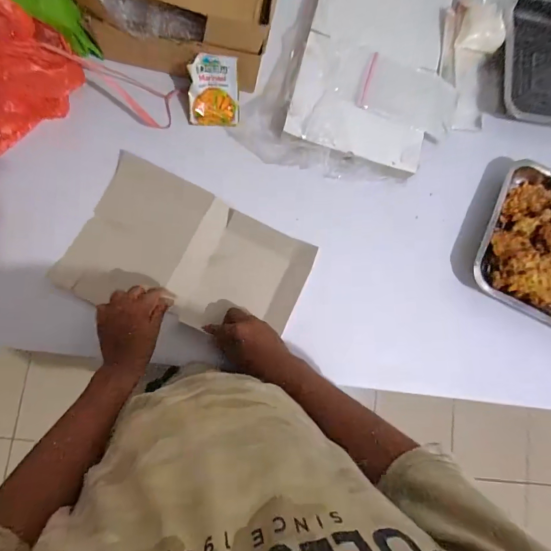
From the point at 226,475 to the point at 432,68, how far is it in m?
0.705

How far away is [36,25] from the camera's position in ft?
1.525

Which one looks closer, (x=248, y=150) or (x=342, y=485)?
(x=342, y=485)

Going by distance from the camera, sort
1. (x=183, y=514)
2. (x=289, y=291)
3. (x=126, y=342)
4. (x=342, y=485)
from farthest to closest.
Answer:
1. (x=289, y=291)
2. (x=126, y=342)
3. (x=342, y=485)
4. (x=183, y=514)

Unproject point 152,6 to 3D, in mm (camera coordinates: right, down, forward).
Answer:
(-169, -369, 476)

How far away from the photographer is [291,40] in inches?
24.68

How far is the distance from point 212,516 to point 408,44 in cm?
73.1

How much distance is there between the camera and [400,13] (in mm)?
631

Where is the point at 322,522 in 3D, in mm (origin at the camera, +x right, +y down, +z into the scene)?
(25, 133, 203)

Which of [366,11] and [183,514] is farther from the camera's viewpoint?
[366,11]

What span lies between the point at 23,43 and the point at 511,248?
0.779 metres

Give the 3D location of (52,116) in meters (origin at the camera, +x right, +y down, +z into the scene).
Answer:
(-0.361, -0.258, 0.559)

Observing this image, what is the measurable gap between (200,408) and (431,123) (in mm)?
615

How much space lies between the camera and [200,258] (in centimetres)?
58.1

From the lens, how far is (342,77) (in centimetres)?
61.1

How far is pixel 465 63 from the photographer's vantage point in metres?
0.667

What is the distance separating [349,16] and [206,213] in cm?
42.8

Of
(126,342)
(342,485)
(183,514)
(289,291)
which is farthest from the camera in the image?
(289,291)

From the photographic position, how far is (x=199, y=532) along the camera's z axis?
0.188m

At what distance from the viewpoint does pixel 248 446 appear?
0.851 feet

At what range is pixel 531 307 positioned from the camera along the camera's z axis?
636 millimetres

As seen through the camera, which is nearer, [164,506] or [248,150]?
[164,506]

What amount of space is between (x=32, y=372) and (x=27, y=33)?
110.4 centimetres
